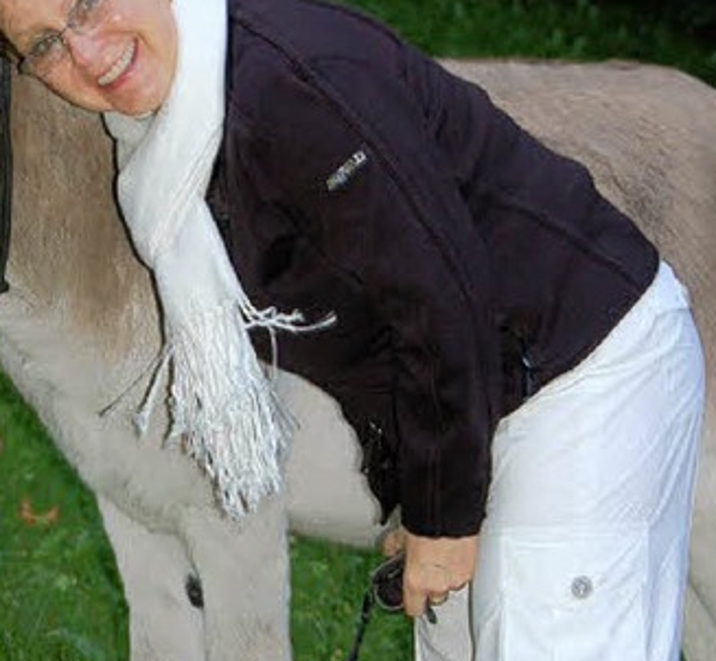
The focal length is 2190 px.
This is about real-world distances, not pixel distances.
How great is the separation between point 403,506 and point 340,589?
138 inches

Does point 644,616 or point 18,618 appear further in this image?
point 18,618

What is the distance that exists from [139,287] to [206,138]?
117 cm

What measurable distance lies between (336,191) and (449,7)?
10.7m

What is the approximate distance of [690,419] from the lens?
385 centimetres

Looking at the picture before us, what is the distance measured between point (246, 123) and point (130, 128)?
1.23 ft

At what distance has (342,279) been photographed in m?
3.50

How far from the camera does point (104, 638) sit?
639cm

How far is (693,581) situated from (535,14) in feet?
30.4

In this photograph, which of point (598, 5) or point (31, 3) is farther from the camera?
point (598, 5)

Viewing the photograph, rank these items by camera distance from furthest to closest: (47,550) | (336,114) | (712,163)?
(47,550) > (712,163) > (336,114)

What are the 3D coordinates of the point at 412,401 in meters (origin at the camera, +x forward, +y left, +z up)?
(3.47, -0.09, -0.11)

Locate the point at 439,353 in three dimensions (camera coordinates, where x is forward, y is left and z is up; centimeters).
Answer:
(338, -12, -4)

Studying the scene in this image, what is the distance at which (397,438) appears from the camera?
3.67 m

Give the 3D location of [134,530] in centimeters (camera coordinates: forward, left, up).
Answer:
(484, 50, -44)

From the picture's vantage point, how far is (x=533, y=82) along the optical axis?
214 inches

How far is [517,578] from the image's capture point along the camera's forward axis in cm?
363

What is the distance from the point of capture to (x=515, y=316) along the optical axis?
3636mm

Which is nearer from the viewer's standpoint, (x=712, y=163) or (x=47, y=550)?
(x=712, y=163)

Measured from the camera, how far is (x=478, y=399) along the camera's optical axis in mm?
3417

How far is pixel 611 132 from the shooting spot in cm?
530

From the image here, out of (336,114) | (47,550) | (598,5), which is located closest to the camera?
(336,114)

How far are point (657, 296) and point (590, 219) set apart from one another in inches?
7.5
